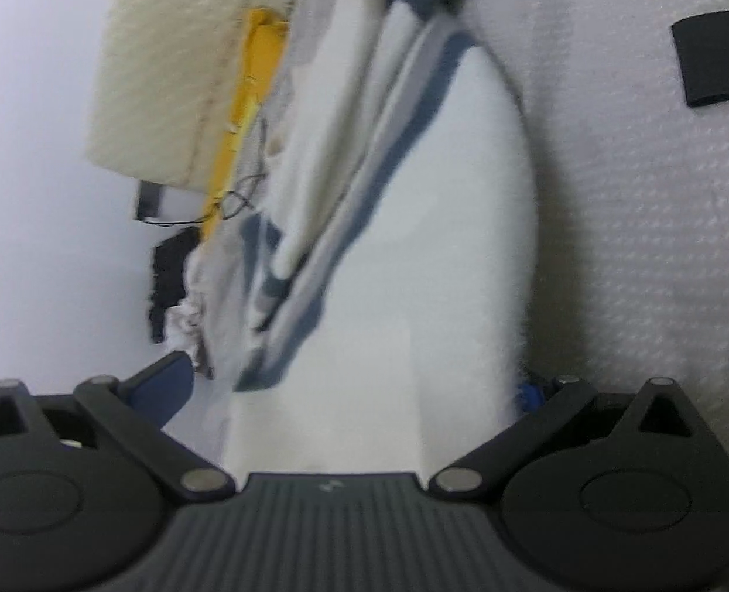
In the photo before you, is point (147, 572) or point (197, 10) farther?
point (197, 10)

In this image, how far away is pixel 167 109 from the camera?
3.441ft

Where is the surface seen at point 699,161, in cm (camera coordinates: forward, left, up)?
(11.1, -11.7, 4.2)

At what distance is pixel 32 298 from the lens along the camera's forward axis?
1311mm

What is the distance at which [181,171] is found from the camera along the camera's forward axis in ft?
3.906

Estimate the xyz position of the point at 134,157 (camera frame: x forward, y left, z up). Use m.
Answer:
(1.134, 0.695, 0.410)

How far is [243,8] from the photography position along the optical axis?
0.890 meters

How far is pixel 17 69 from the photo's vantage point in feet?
2.839

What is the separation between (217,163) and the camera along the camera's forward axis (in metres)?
1.057

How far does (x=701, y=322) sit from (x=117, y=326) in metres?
1.716

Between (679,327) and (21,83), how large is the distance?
154.1 cm

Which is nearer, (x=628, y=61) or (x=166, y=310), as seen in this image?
(x=628, y=61)

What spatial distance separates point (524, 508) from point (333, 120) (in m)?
0.356

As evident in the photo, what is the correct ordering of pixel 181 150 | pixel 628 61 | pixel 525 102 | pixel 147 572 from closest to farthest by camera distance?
pixel 147 572 → pixel 628 61 → pixel 525 102 → pixel 181 150

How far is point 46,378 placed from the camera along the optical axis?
1.258 m

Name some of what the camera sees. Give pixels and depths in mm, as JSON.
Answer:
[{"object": "bedspread", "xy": [648, 240], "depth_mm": 133}, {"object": "cream quilted headboard", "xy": [175, 65], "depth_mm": 964}]

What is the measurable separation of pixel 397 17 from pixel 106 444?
0.327 meters

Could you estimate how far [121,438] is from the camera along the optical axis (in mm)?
65
